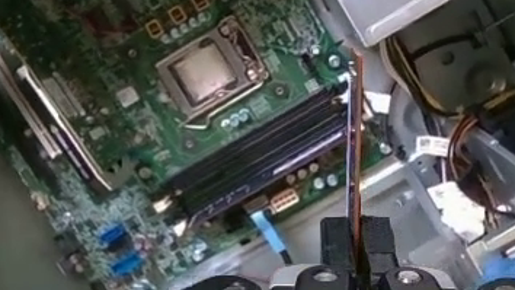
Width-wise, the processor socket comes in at 6.7 centimeters.
